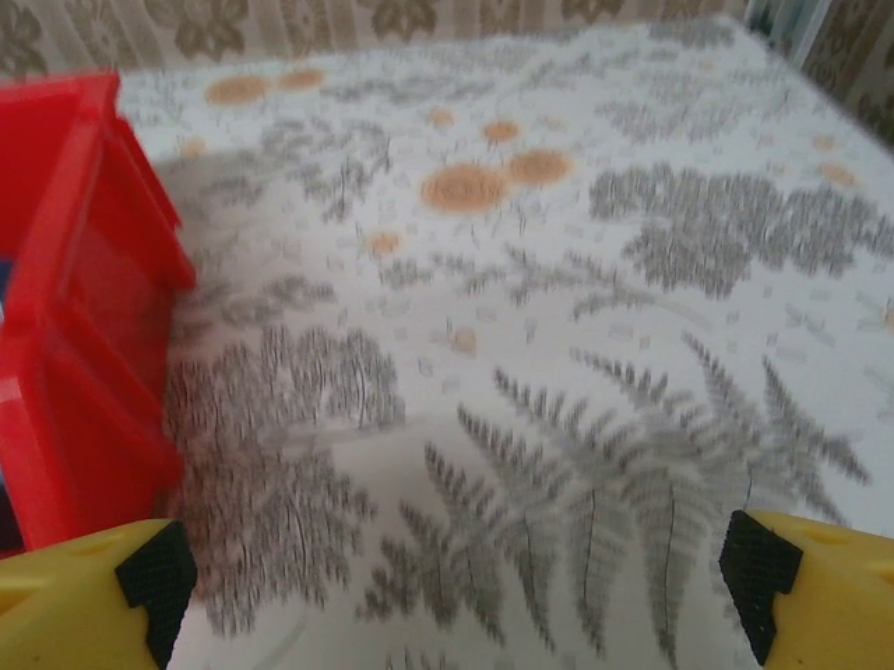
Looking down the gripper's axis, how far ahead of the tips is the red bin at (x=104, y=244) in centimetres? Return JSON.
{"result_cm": 9.0}
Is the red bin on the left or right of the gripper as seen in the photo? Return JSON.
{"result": "left"}
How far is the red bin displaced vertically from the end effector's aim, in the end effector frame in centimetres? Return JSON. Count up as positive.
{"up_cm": 2.7}
